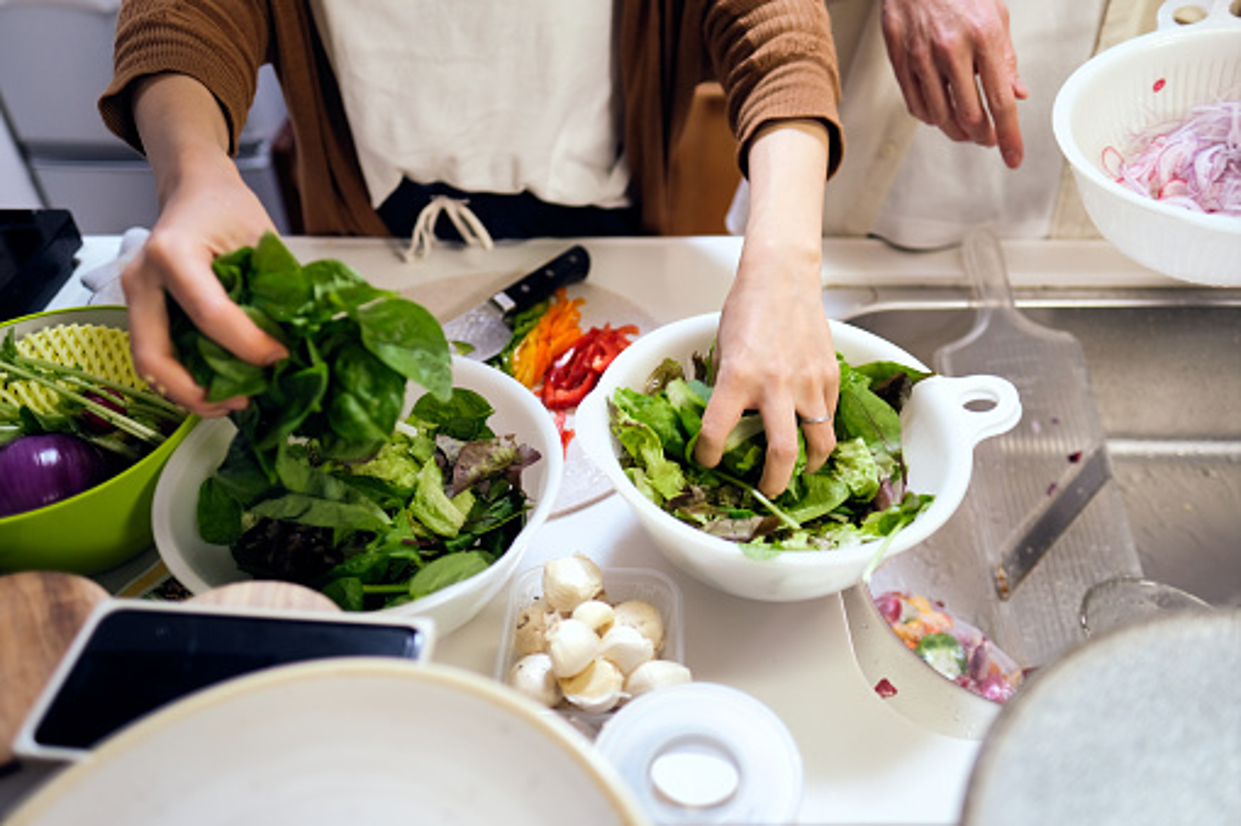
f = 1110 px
depth reading for the kitchen knife: 86.5 centimetres.
farther item, the white ceramic plate at pixel <576, 459> vs the white dish at pixel <808, 573>: The white ceramic plate.
farther from lens, the surface at <1, 471> or the surface at <1086, 434>: The surface at <1086, 434>.
